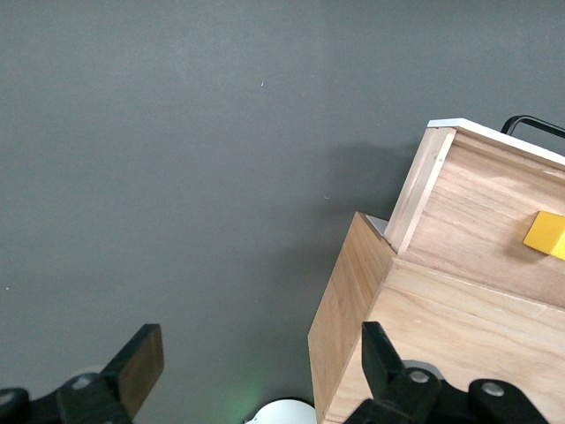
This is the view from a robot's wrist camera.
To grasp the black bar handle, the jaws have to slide right.
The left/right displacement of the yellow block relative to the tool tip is 13.3 inches to the right.
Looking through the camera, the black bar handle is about 15.5 inches away.
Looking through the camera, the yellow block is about 16.7 inches away.
